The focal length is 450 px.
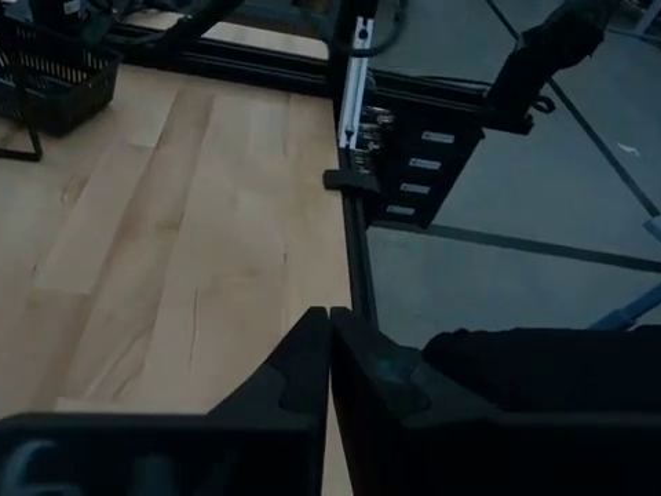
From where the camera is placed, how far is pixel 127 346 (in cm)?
30.0

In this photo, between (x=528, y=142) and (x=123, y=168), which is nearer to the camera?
(x=123, y=168)

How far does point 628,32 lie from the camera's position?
16.389ft

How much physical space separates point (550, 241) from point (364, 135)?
1702 millimetres

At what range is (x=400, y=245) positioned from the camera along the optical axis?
1.793 meters

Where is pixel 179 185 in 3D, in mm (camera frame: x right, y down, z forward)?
(-147, -61, 423)

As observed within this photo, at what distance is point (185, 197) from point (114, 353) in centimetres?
17.1

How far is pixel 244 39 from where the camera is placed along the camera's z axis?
672 mm

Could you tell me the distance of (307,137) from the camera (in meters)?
0.537

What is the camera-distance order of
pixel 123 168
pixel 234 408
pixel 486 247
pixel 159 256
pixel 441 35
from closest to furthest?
1. pixel 234 408
2. pixel 159 256
3. pixel 123 168
4. pixel 486 247
5. pixel 441 35

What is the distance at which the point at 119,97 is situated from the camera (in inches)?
19.67

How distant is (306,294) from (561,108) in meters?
3.434

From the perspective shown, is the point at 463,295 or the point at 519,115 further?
the point at 463,295

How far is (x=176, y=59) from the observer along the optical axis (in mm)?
559

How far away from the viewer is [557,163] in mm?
2624

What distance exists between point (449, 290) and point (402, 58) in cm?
197.6

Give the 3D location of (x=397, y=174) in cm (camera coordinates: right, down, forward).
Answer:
(10.0, -11.2, 69.2)

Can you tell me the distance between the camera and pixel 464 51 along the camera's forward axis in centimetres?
343.6

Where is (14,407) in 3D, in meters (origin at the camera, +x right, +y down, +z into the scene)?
(-0.193, 0.097, 0.254)

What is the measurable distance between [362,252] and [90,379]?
0.251 metres

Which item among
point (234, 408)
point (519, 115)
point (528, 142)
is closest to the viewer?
point (234, 408)

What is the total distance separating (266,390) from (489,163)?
254.0 centimetres

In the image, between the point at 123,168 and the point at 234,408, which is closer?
the point at 234,408
